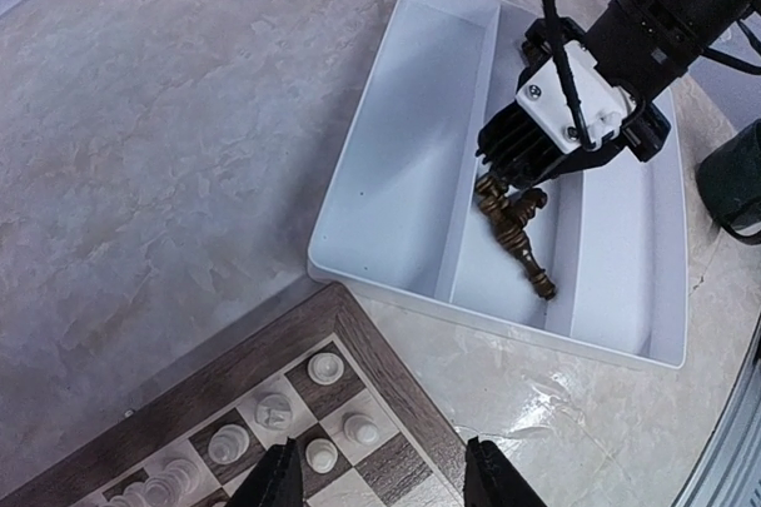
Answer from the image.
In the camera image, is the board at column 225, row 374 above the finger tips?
yes
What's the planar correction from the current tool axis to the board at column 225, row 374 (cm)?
8 cm left / 6 cm down
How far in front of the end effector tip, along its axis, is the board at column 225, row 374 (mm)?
96 mm
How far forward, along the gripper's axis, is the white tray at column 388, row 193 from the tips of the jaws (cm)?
21 cm
